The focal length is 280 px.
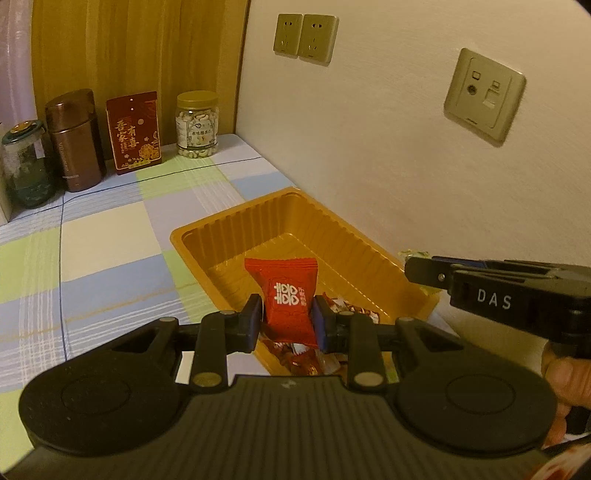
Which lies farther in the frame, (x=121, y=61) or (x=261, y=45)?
(x=261, y=45)

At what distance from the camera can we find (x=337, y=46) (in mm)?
361

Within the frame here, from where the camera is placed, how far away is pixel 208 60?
541 mm

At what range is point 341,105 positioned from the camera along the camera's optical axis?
1.317 ft

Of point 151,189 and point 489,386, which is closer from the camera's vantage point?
point 489,386

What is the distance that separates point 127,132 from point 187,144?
14.1cm

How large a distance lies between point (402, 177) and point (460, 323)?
0.23 metres

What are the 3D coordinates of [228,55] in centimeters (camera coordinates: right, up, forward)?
(-14.1, 43.2, 55.9)

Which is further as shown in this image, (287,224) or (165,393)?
(287,224)

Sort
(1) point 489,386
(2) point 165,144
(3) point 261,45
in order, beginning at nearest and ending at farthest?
1. (1) point 489,386
2. (3) point 261,45
3. (2) point 165,144

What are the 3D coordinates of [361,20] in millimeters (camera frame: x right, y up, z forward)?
(109, 314, 306)

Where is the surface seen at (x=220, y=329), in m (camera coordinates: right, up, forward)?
(-0.023, -0.033, 0.091)

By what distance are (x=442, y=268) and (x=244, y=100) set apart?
634 millimetres

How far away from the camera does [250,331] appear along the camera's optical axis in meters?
0.10

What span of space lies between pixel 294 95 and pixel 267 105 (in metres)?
0.10

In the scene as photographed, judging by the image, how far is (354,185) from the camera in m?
0.43

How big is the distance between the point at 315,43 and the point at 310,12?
0.234 ft

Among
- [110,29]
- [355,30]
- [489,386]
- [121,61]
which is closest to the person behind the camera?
[489,386]

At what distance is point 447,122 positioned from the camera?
0.27 metres

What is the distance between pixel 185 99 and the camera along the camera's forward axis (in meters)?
0.51

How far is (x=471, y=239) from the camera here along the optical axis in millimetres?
289

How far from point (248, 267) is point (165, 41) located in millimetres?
578

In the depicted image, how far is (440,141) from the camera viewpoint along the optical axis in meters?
0.29
